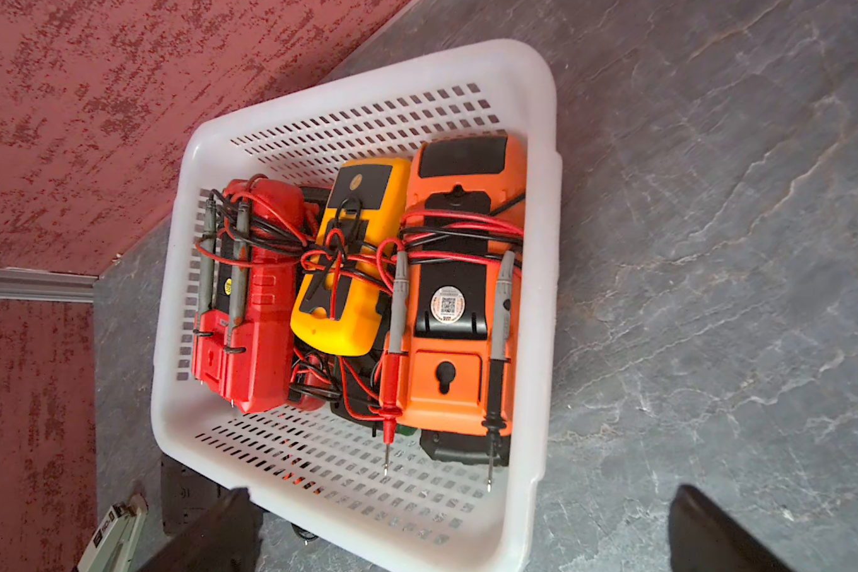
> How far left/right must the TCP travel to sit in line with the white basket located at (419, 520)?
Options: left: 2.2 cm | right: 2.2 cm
left: 2.2 cm
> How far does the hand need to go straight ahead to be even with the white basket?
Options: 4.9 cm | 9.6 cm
9.6 cm
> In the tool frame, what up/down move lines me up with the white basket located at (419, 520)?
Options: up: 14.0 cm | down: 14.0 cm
down: 14.0 cm
